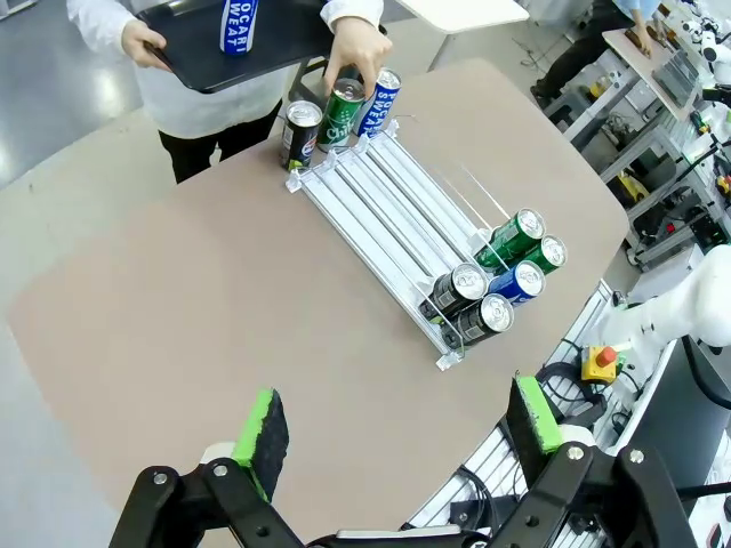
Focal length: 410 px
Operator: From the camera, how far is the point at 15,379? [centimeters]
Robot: 106.4 centimeters.
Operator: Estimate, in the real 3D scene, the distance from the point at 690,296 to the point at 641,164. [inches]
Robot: 85.6 inches.
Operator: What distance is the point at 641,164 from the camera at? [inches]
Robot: 90.6 inches.
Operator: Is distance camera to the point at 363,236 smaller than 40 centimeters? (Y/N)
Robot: N.
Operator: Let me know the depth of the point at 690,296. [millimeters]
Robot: 679 millimeters.
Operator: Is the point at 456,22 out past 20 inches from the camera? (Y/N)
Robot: Y.
